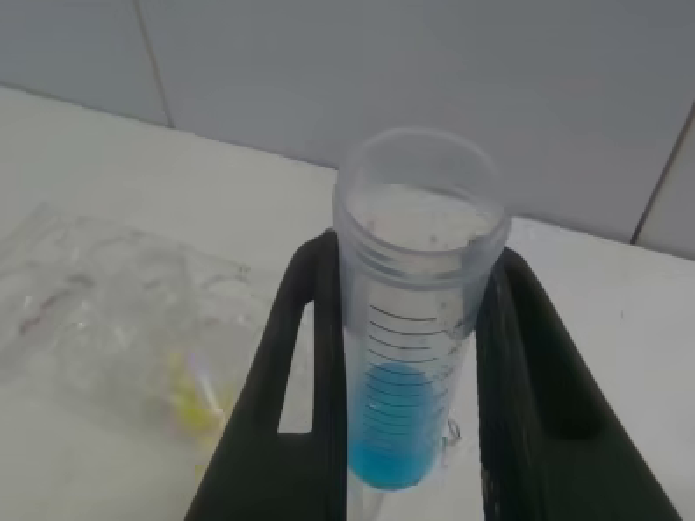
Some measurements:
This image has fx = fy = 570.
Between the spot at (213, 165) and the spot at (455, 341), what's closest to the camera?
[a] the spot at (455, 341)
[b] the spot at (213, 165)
[a] the spot at (455, 341)
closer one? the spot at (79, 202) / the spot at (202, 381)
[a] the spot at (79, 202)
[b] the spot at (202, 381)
[b] the spot at (202, 381)
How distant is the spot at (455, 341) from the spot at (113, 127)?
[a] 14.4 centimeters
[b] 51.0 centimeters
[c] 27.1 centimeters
[b] 51.0 centimeters
